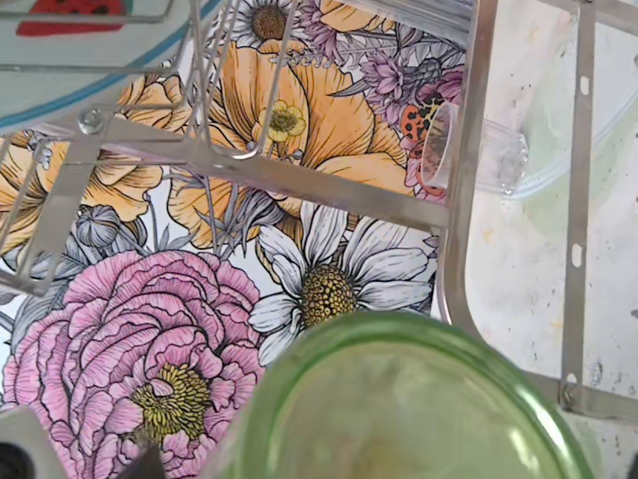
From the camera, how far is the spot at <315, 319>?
0.787 m.
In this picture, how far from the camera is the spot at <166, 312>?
0.762 m.
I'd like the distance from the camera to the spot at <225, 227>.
0.781 m.
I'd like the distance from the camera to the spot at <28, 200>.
0.754 m.
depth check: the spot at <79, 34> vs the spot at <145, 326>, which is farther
The spot at <145, 326>.
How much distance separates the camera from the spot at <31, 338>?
0.741 m.
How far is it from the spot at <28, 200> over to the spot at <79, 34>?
0.642 m.
